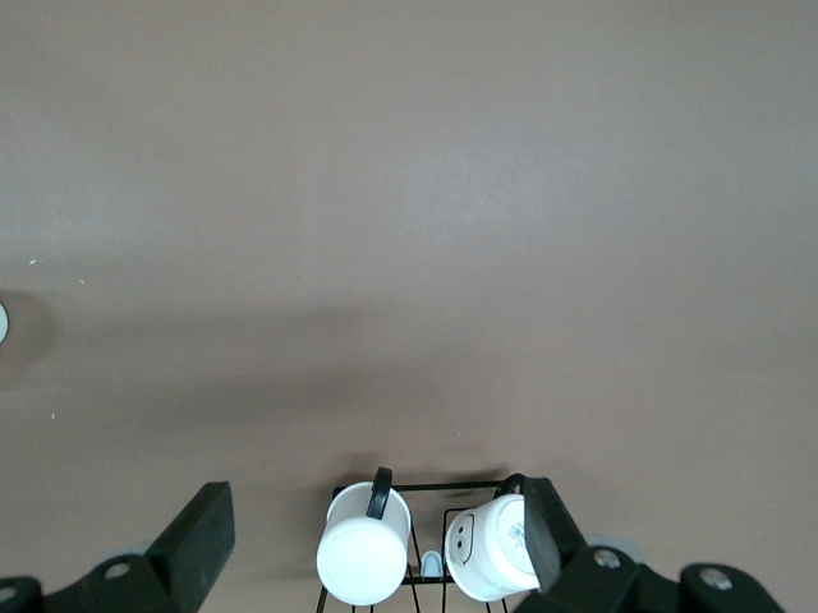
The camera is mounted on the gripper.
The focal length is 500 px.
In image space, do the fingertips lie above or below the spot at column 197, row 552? above
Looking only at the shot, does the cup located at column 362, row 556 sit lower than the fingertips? yes
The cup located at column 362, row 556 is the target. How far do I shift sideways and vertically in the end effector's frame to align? left by 3.3 cm and down by 20.7 cm
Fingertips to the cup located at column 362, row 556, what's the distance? 34.7 cm
